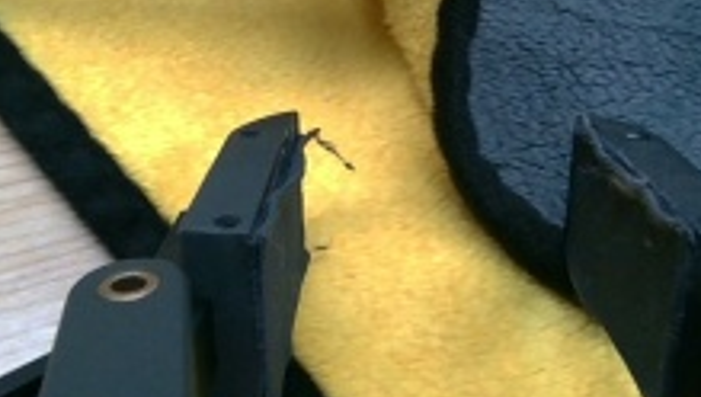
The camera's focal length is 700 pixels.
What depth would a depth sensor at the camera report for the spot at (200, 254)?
0.072 metres

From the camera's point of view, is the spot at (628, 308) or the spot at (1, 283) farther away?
The spot at (1, 283)

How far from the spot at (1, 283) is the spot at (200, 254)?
0.054 metres

